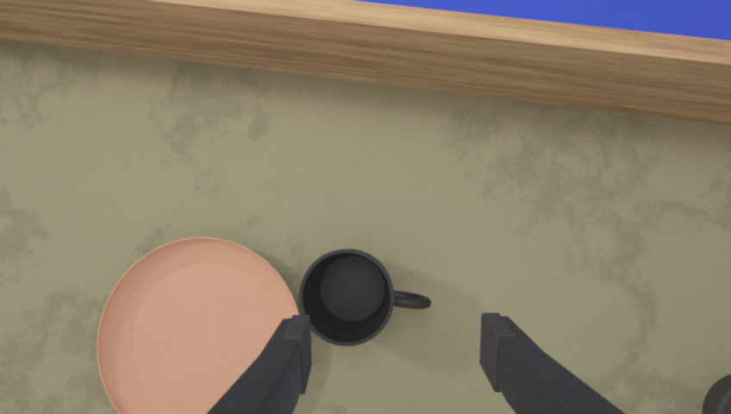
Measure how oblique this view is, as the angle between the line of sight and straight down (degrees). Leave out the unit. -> 6
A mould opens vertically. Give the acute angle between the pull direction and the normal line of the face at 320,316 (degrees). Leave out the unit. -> 85
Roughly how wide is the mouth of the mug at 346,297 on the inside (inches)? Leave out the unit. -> 3.3
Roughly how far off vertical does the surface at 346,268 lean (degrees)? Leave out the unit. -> 90
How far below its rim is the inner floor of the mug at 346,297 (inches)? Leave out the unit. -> 2.7
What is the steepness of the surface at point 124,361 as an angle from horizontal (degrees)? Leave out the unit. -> 20
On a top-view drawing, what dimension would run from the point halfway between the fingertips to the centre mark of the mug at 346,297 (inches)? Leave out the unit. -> 1.8
